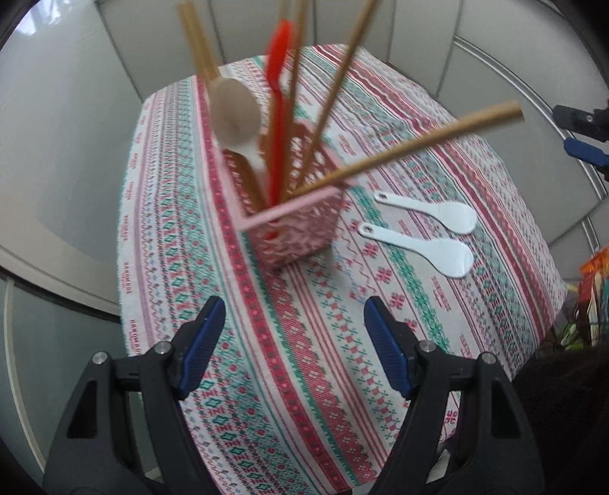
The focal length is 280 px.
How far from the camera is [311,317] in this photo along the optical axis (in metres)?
0.205

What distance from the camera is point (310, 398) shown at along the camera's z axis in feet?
0.563

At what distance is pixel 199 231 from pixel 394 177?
238mm

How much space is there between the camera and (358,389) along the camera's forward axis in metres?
0.173

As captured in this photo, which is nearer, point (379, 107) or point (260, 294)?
point (260, 294)

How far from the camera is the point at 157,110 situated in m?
0.388

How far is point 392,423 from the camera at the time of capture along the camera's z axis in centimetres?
15.5

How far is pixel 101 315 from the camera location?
256 millimetres

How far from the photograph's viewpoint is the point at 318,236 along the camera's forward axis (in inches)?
7.96

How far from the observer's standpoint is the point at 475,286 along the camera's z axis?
205 mm

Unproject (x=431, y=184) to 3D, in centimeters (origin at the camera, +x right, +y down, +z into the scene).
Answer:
(17.4, -7.3, 26.3)

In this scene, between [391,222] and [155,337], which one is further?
[391,222]

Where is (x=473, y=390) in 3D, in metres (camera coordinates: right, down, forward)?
(0.055, 0.046, 0.046)

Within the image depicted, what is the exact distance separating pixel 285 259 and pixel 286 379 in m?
0.108

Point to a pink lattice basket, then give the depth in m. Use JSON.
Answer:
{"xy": [301, 229], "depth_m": 0.178}

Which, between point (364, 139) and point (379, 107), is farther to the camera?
point (379, 107)

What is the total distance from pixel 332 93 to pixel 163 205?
240mm

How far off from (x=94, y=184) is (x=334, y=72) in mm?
615
